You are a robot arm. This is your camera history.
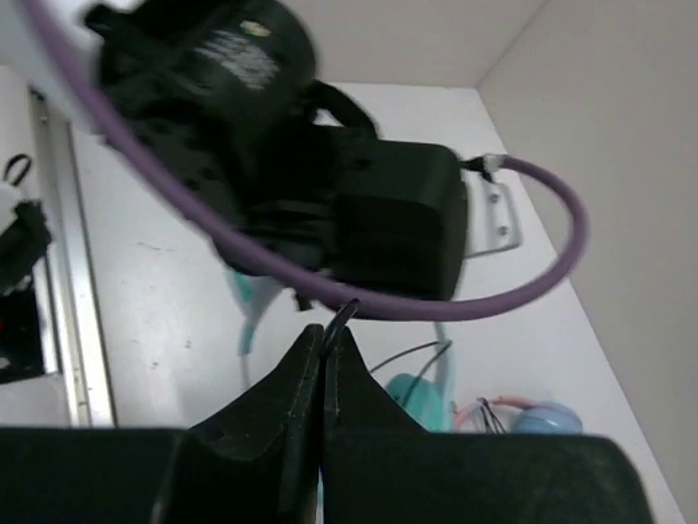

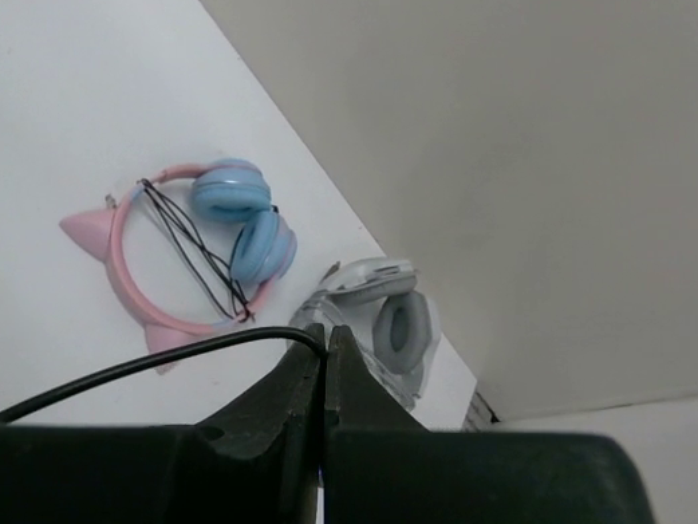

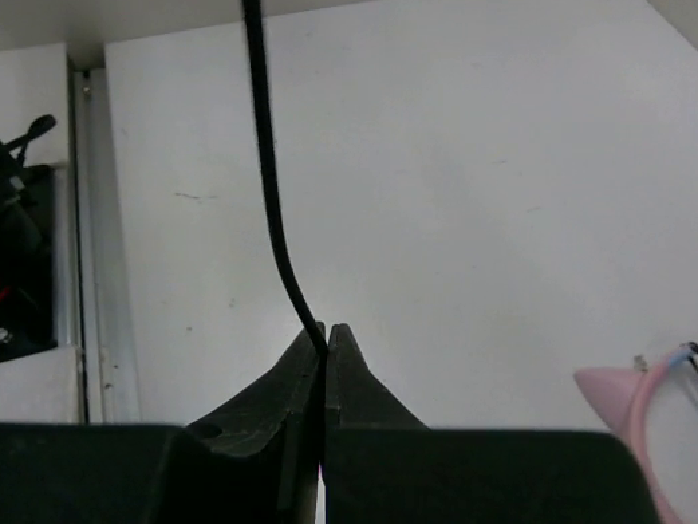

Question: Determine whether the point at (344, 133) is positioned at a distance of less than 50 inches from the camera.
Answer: Yes

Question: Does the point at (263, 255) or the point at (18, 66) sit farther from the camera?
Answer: Looks like the point at (18, 66).

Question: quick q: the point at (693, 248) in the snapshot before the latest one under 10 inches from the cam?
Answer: No

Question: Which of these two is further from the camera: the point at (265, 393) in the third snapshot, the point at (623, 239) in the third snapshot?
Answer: The point at (623, 239) in the third snapshot lies farther out.

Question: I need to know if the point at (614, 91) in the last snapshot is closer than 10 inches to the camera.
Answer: No

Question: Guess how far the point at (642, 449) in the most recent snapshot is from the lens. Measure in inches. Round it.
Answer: 14 inches.

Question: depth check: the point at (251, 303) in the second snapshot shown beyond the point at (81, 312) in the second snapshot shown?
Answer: Yes

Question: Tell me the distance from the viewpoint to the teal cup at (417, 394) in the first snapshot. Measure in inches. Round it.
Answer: About 16 inches from the camera.

